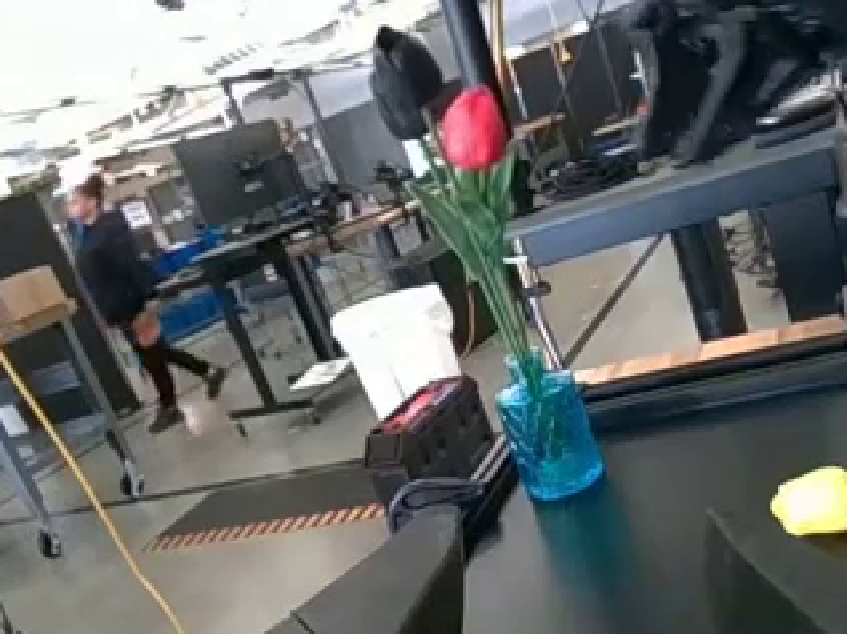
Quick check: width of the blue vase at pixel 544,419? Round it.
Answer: 6 centimeters
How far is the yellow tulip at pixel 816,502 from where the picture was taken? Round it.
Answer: 48 centimeters
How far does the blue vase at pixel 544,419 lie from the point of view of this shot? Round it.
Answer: 64 centimeters
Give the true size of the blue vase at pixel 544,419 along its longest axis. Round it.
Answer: 10 centimeters
